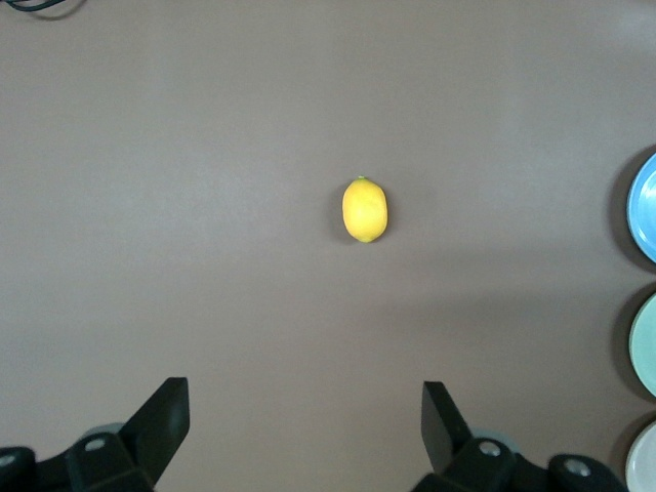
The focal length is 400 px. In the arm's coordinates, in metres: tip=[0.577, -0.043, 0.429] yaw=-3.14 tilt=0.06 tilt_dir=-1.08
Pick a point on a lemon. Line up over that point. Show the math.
Lemon: at (363, 204)
Where the gripper would land: (333, 282)
Error right in the image ≈ 0.042 m
Error up in the image ≈ 0.109 m
Image right, in the arm's axes = (cos(yaw), sin(yaw)) = (cos(-3.14), sin(-3.14)) = (-1.000, -0.002)
Image up, in the arm's axes = (-sin(yaw), cos(yaw)) = (0.002, -1.000)
Move = error right * image right + error up * image up = 0.042 * (-1.000, -0.002) + 0.109 * (0.002, -1.000) = (-0.042, -0.109) m
Goal = tip + move = (0.577, -0.043) + (-0.042, -0.109) = (0.535, -0.152) m
Distance to move = sqrt((-0.042)^2 + (-0.109)^2) = 0.117 m
Lined up already (within 0.02 m)? 0.117 >= 0.02, so no
